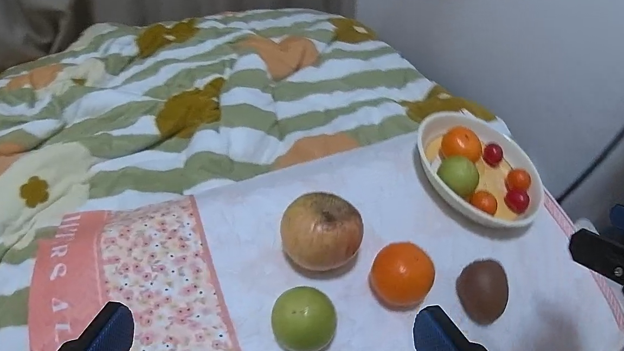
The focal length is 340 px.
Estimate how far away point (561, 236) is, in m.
0.342
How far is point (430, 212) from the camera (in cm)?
36.0
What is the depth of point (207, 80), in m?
0.800
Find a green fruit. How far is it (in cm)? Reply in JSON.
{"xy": [303, 313], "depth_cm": 23.7}
